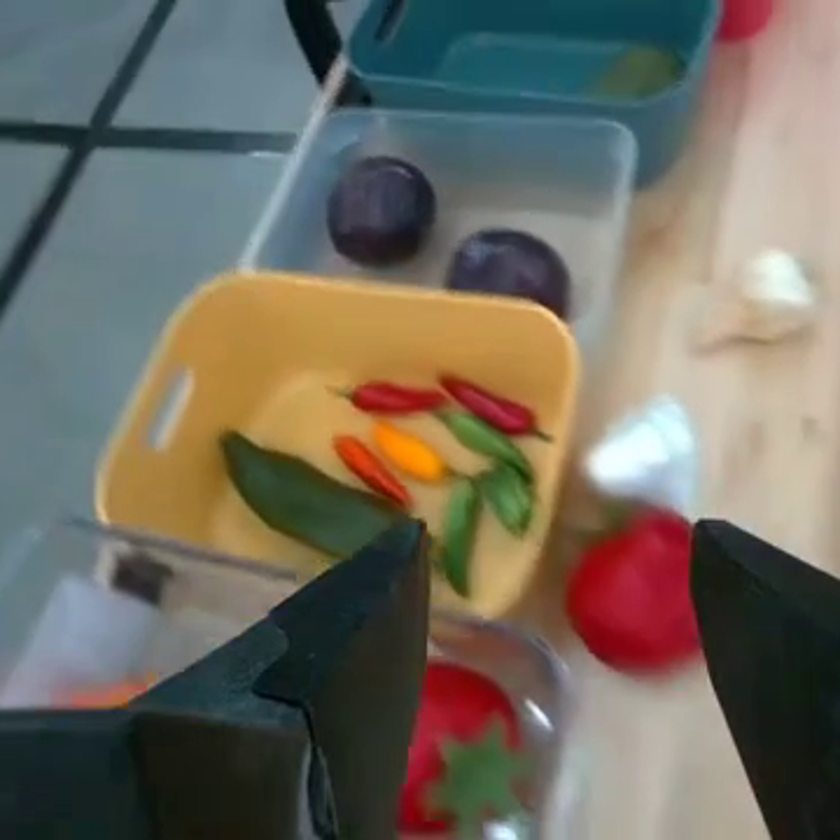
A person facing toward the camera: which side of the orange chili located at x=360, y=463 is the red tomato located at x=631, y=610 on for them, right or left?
left
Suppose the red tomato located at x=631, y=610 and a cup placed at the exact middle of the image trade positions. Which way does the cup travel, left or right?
right
